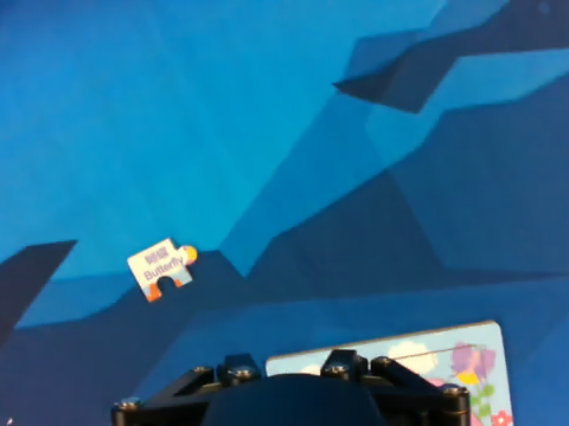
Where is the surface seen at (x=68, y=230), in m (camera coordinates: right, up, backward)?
(-0.126, -0.010, -0.316)

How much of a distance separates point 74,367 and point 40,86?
165 mm

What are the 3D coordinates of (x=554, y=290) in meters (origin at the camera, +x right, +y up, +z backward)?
(0.178, -0.051, -0.350)

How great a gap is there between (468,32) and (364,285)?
0.560 feet

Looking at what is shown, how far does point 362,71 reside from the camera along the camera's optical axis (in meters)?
0.328

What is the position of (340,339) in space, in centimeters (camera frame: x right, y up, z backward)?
(3.6, -8.0, -33.8)

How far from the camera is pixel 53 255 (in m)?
0.317

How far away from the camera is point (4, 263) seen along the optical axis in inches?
12.36

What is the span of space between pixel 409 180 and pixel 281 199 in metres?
0.082

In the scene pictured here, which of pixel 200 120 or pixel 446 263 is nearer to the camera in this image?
pixel 200 120

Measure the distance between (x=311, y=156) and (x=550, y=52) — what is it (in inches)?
6.57

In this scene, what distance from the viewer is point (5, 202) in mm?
312

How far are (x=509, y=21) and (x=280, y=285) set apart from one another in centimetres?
21.8

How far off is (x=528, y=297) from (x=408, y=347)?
86mm

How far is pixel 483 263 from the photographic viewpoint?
0.344 m

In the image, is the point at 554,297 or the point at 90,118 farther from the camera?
the point at 554,297

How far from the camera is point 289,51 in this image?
1.060ft

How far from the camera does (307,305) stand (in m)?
0.334

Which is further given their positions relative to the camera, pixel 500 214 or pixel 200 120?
pixel 500 214

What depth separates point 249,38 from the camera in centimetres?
32.0

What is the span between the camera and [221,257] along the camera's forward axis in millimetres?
327
